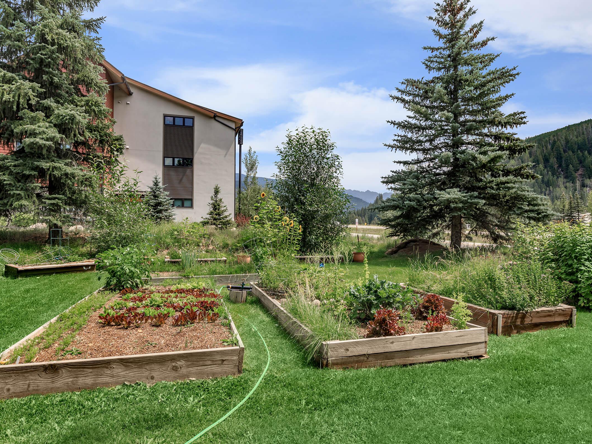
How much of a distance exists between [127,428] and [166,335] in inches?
57.5

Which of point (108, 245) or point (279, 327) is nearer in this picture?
point (279, 327)

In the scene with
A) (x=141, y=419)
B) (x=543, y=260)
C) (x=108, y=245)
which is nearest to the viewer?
(x=141, y=419)

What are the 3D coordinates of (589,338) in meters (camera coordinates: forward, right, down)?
(4.63, 3.83, 1.53)

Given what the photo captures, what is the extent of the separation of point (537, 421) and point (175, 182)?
20571 millimetres

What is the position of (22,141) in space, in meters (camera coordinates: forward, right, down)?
(10.96, -8.71, -2.57)

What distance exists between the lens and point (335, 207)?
1177 centimetres

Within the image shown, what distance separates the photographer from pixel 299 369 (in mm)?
3677

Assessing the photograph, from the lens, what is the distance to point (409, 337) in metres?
3.89

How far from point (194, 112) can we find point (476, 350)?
2053 cm

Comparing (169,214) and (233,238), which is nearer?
(233,238)

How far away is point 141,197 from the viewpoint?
1109cm

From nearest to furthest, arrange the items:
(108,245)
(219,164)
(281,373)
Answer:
1. (281,373)
2. (108,245)
3. (219,164)

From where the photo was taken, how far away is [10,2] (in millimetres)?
11405

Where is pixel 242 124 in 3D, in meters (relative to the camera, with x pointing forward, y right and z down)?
(21.96, -3.39, -6.16)

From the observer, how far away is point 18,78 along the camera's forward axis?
10.5 metres

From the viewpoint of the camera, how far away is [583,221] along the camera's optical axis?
790cm

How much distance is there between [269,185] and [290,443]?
394 inches

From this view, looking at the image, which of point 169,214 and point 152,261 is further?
point 169,214

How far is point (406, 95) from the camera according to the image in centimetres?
1422

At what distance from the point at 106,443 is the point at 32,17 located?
1460 cm

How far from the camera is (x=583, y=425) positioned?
105 inches

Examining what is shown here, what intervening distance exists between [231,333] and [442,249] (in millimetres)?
11329
